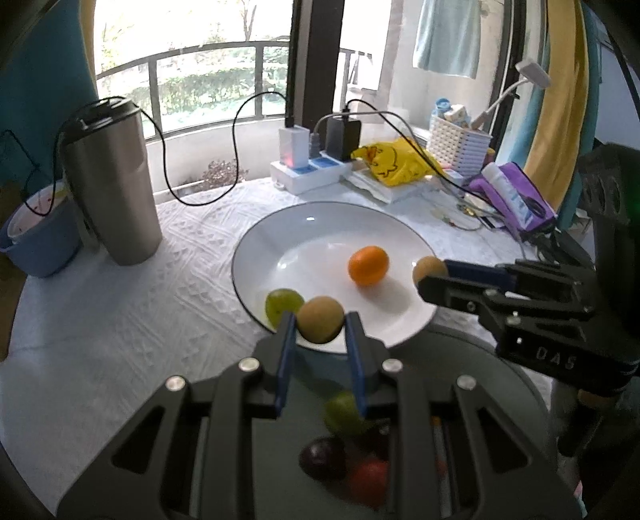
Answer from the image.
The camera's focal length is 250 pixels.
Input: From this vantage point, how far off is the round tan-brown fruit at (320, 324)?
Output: 11.1 cm
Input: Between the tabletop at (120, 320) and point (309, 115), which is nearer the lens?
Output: the tabletop at (120, 320)
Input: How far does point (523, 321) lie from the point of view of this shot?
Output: 7.4 cm
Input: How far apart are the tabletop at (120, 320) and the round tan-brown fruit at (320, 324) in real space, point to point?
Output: 18.7 cm
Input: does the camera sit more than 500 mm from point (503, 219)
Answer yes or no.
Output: no
